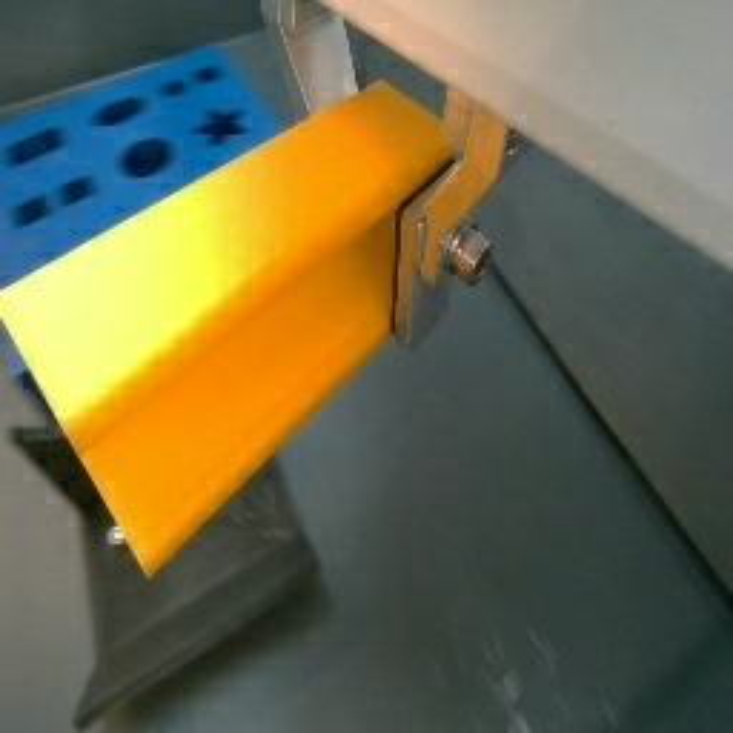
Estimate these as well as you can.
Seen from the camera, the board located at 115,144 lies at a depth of 0.371 m.
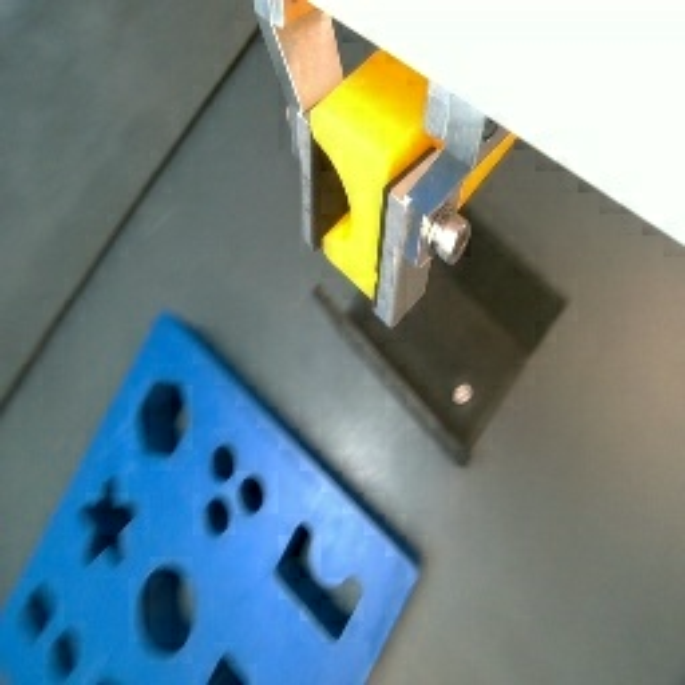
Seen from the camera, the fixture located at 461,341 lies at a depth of 0.303 m.
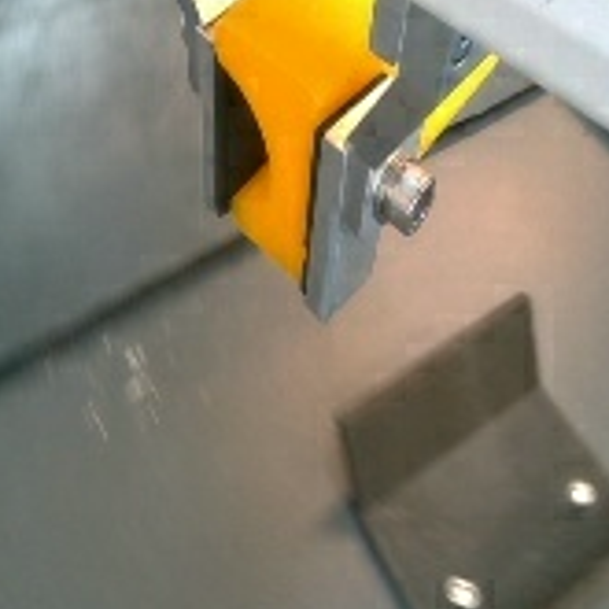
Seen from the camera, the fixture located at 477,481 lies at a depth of 0.293 m.
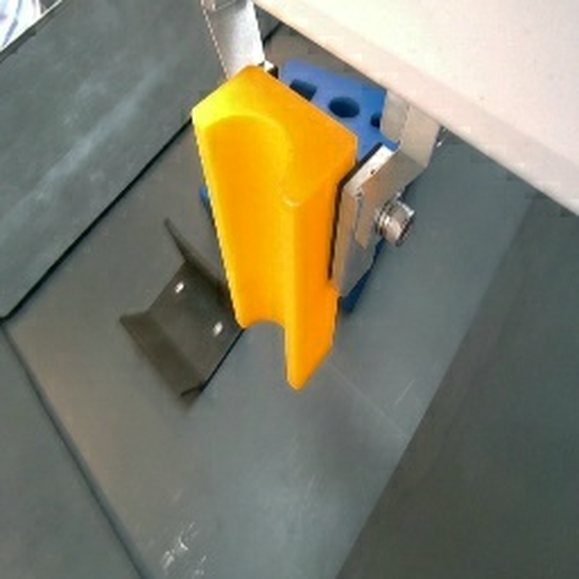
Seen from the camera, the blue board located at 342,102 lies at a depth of 0.499 m.
